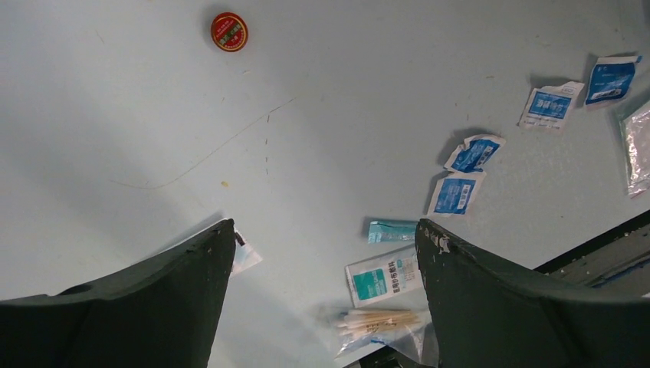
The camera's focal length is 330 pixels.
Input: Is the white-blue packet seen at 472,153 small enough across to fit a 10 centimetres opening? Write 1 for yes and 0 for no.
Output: 1
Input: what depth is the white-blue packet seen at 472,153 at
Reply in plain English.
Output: Estimated at 30.5 centimetres.
